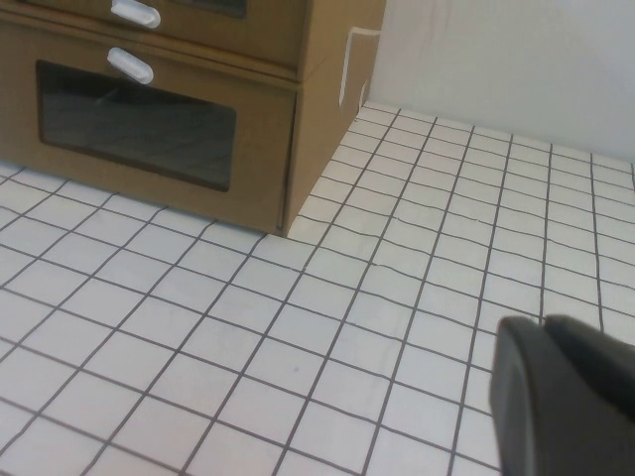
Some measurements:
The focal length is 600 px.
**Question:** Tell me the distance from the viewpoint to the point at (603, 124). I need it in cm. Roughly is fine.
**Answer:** About 73 cm.

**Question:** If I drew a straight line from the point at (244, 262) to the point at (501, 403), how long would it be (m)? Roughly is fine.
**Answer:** About 0.40 m.

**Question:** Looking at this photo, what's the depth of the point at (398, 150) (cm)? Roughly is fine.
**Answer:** About 70 cm.

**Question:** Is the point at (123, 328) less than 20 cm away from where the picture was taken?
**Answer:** No.

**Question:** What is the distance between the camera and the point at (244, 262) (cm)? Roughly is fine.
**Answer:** About 50 cm.

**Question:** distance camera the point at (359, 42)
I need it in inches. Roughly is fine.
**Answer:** About 24 in.

